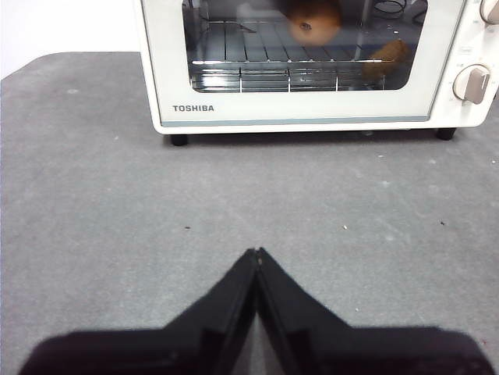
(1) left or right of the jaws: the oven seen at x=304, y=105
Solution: Looks like right.
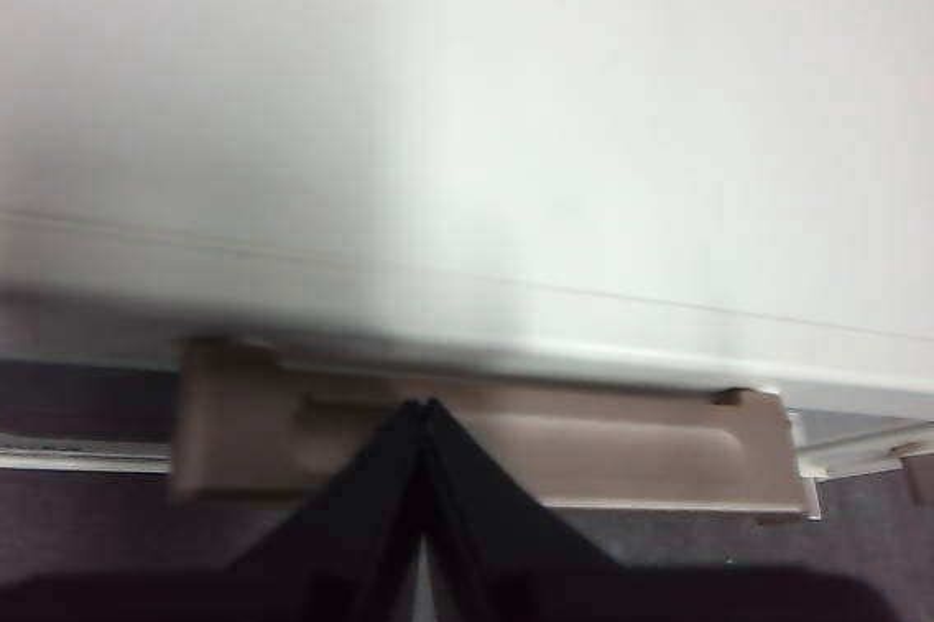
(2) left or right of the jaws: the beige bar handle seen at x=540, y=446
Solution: Looks like right.
